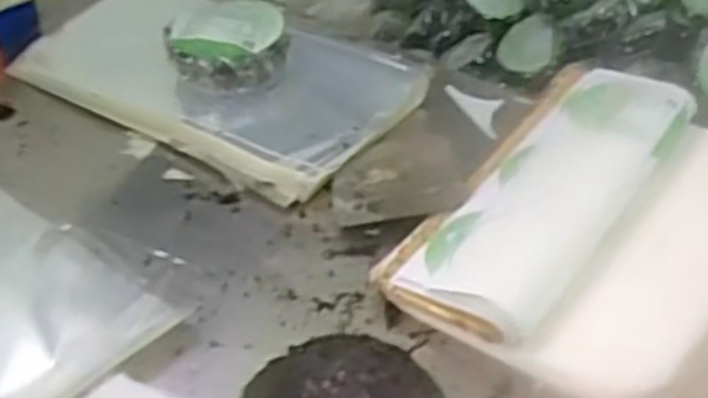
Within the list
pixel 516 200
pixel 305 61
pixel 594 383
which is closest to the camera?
pixel 594 383

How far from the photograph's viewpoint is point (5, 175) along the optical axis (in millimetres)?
1173

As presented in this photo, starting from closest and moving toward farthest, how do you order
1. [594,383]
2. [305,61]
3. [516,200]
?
1. [594,383]
2. [516,200]
3. [305,61]

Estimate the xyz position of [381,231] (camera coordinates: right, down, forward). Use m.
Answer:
(0.033, 0.039, 1.043)

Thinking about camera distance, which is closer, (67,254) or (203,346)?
(203,346)

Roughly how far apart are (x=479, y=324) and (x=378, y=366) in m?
0.112

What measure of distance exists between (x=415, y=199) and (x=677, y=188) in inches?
13.06

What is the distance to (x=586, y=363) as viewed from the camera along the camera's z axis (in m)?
0.868

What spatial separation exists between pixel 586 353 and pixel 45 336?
1.848 feet

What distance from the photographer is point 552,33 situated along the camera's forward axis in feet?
6.543

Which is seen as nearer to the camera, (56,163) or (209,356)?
(209,356)

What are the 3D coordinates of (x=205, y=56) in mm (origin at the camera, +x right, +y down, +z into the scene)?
(-195, -187, 1159)

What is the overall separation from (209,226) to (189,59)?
0.799 feet

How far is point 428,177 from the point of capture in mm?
1049

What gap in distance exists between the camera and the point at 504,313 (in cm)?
88.0

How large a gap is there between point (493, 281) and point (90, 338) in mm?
425

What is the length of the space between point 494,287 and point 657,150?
309mm

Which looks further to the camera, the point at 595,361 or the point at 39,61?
the point at 39,61

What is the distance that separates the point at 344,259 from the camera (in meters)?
1.012

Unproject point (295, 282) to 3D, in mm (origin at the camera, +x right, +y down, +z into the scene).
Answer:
(-66, 94, 984)

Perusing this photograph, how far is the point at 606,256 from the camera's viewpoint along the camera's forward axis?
0.963 meters

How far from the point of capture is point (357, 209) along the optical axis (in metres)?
1.017

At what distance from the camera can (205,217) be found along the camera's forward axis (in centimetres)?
107.3
